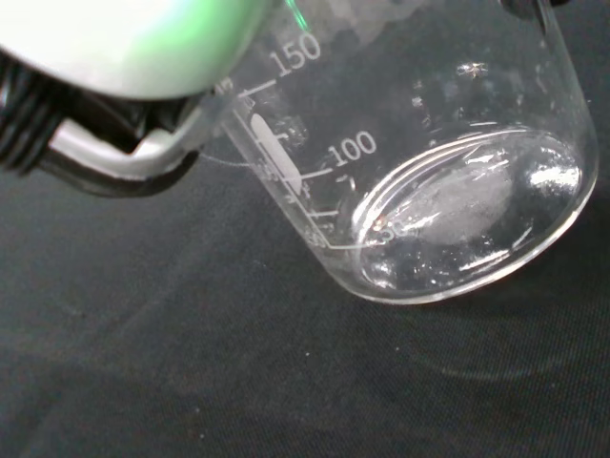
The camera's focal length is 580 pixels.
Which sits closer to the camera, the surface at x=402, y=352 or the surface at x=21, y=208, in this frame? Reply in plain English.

I'd say the surface at x=402, y=352.

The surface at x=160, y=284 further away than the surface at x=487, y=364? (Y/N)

Y

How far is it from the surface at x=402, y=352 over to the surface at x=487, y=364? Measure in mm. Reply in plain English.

Around 19 millimetres.

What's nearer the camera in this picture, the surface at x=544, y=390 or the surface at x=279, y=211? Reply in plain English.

Closer: the surface at x=544, y=390

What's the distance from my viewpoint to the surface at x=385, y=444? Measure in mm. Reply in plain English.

118 millimetres from the camera.

